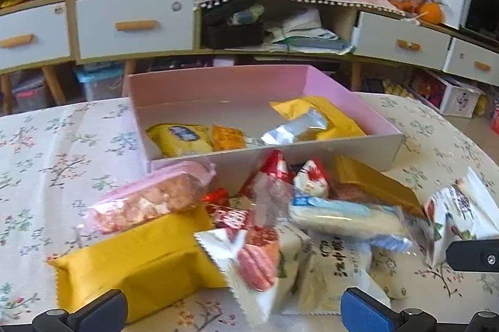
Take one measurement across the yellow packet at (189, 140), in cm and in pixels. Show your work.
Physical size ≈ 5.2 cm
Opposite edges: (153, 140), (210, 140)
Size in the image = 210 − 153 = 57 px
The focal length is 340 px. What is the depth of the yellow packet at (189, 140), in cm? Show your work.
Distance from the camera = focal length × physical size ÷ size in the image = 340 × 5.2 ÷ 57 = 31.0 cm
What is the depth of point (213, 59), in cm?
104.1
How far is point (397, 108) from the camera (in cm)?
47.4
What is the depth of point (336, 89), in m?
0.391
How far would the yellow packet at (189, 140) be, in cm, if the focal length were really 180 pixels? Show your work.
Distance from the camera = focal length × physical size ÷ size in the image = 180 × 5.2 ÷ 57 = 16.4 cm
